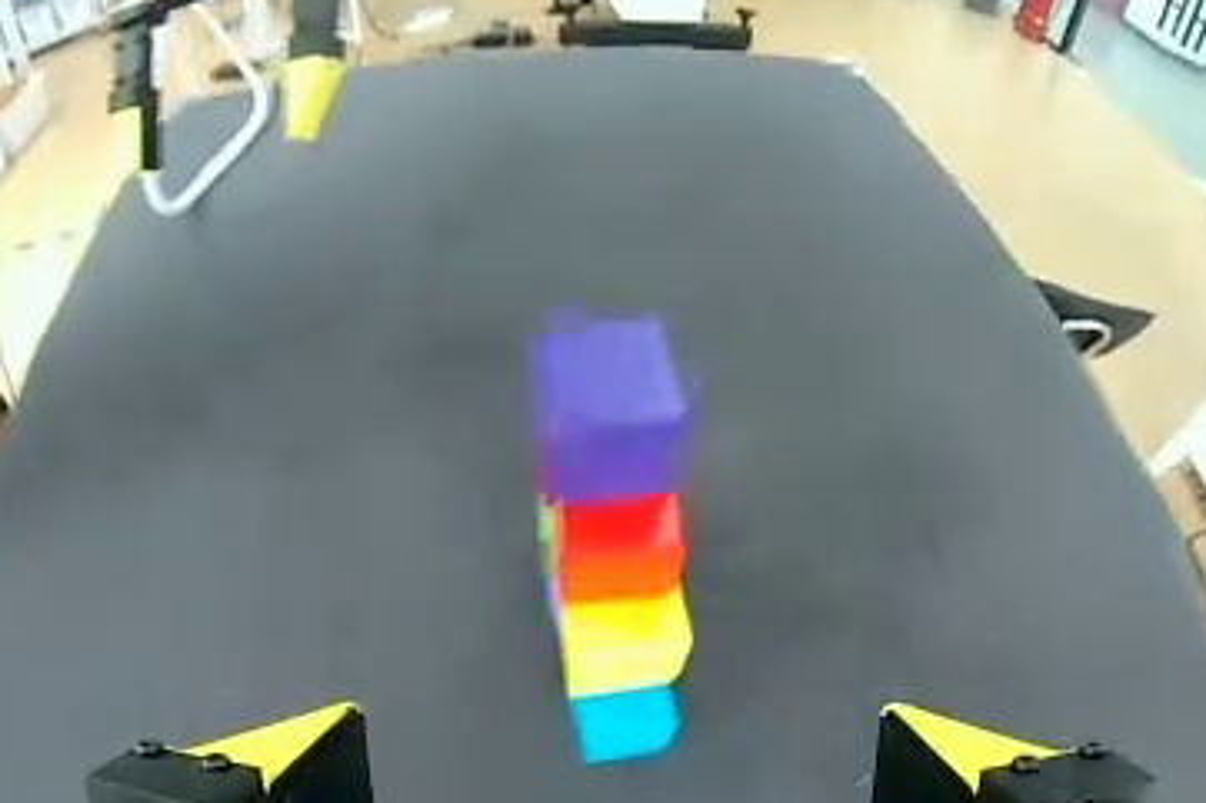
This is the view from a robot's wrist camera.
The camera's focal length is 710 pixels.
| the purple cube grasp width | 3.2 centimeters |
| the purple cube depth from viewpoint | 14.6 centimeters |
